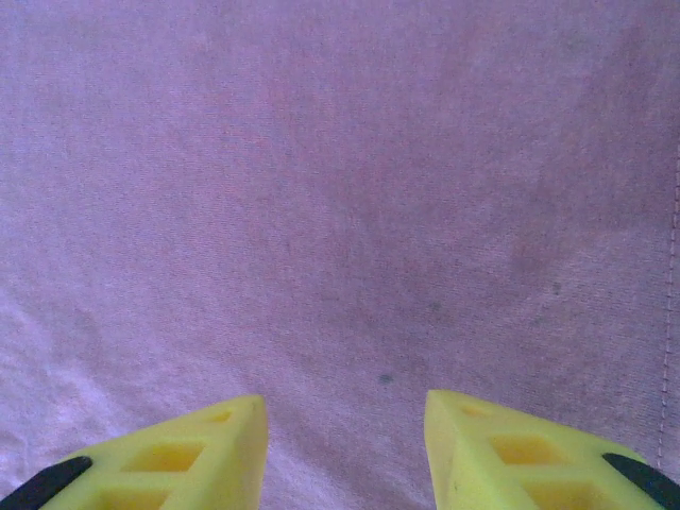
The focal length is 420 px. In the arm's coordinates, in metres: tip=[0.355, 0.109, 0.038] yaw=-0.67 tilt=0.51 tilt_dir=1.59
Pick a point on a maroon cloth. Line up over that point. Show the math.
Maroon cloth: at (338, 209)
Spot straight below the gripper: (373, 378)
Gap right in the picture ~ -0.008 m
Gap up in the picture ~ 0.047 m
Picture right, in the arm's axes = (cos(yaw), sin(yaw)) = (cos(-0.67), sin(-0.67)) = (0.784, -0.621)
Picture up, in the arm's axes = (-sin(yaw), cos(yaw)) = (0.621, 0.784)
Move = gap right * picture right + gap up * picture up = -0.008 * (0.784, -0.621) + 0.047 * (0.621, 0.784) = (0.023, 0.042) m
Goal = tip + move = (0.355, 0.109) + (0.023, 0.042) = (0.378, 0.151) m
Distance to move = sqrt(0.023**2 + 0.042**2) = 0.048 m
Already lined up (within 0.02 m)? 0.048 >= 0.02, so no
